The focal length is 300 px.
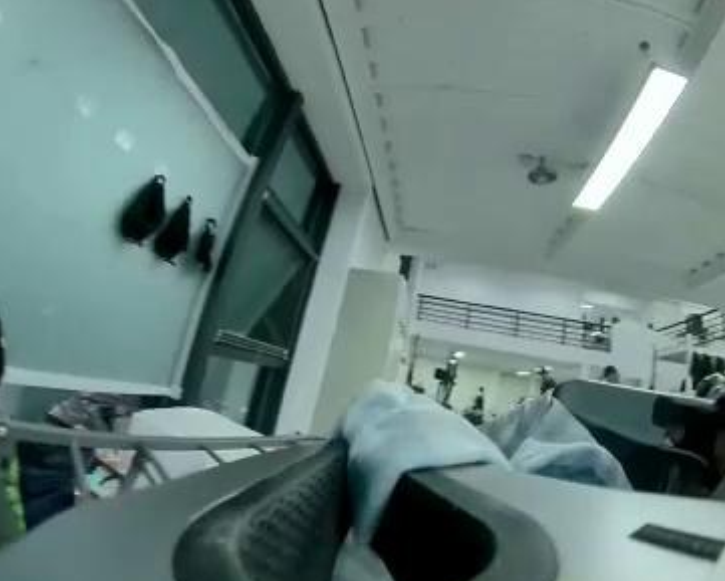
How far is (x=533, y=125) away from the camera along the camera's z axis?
179.0 cm

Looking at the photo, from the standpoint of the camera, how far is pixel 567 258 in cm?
312.0

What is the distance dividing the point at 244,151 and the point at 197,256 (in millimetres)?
604

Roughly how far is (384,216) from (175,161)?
2.275 meters

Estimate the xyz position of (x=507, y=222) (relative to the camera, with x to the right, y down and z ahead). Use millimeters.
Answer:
(1506, -709, 2971)

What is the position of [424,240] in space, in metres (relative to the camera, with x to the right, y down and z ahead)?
(0.748, -0.602, 3.586)

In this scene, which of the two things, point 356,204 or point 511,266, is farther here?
point 511,266

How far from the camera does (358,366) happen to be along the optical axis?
2017 millimetres

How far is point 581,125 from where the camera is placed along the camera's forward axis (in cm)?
163.9

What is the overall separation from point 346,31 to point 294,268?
1.584 m

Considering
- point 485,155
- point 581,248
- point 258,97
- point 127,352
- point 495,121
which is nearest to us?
point 127,352

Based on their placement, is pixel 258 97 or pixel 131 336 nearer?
pixel 131 336

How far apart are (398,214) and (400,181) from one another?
0.601 m

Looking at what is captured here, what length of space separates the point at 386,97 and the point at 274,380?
2159 millimetres

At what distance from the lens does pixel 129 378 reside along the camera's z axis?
0.986 meters

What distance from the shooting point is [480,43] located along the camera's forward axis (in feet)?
4.470

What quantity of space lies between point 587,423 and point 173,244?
1324mm

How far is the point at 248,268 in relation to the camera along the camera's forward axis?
1.688m

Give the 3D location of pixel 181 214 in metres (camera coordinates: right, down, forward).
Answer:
(-0.734, -0.312, 1.108)

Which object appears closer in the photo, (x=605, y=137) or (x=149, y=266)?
(x=149, y=266)

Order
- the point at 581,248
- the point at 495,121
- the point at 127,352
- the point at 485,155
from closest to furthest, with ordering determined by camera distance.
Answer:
the point at 127,352 → the point at 495,121 → the point at 485,155 → the point at 581,248

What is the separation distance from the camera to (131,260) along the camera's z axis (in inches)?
37.32

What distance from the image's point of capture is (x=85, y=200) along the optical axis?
2.418 ft
